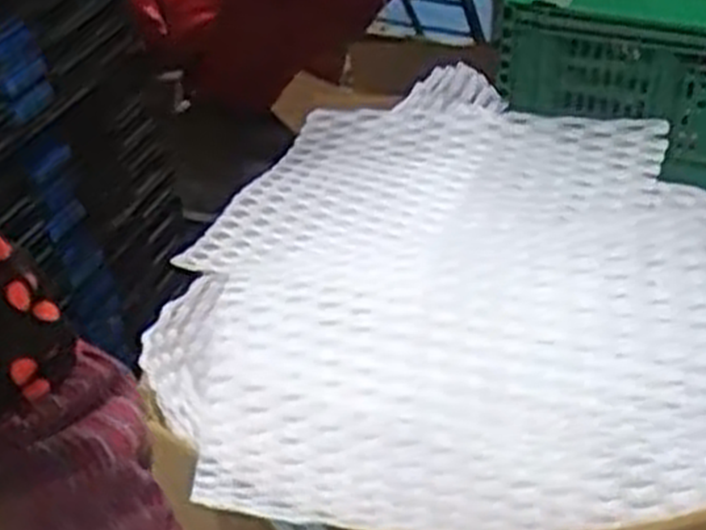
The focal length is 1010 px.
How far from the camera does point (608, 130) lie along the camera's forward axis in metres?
1.211

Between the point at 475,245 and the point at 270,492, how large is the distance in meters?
0.356

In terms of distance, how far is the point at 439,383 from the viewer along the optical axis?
37.19 inches

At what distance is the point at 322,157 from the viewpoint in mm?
1326

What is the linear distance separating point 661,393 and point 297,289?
0.390 m

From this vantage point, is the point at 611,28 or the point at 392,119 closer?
the point at 611,28

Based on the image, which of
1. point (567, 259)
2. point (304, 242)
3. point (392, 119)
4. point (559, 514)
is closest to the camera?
point (559, 514)

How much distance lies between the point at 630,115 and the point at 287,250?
466mm

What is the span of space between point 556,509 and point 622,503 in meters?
0.061

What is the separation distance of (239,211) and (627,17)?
0.520 meters

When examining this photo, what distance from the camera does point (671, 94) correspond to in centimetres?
121.7

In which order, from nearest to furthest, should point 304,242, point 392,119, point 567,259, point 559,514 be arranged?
point 559,514
point 567,259
point 304,242
point 392,119

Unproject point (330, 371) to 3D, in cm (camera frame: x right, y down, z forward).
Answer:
(-2.1, 10.4, 99.9)

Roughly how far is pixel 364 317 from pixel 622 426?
27.4cm

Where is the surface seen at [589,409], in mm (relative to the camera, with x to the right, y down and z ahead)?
(216, 132, 905)

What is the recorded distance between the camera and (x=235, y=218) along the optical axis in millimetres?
1248

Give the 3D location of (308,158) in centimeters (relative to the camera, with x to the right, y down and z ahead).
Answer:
(-5.5, -13.6, 133.4)

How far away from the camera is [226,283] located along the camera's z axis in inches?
44.18

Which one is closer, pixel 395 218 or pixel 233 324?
pixel 233 324

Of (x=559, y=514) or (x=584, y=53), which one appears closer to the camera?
(x=559, y=514)

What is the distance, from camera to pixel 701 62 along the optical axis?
1.195 m

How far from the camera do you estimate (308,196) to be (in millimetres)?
1245

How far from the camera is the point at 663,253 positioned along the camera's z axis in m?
0.982
